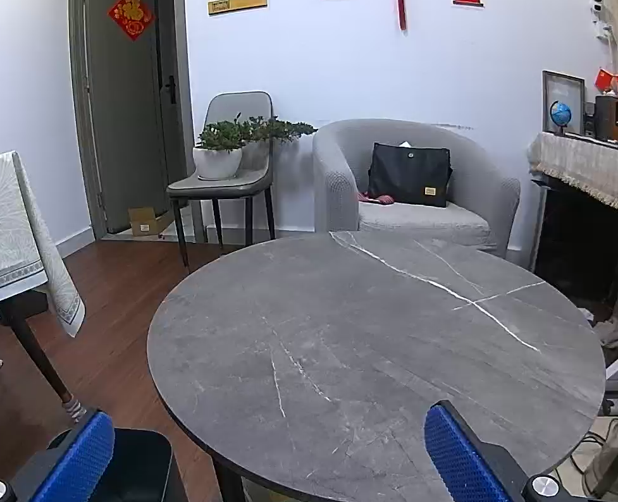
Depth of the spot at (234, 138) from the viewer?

1.51m

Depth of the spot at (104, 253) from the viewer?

2.10m

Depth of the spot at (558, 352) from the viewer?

0.31m

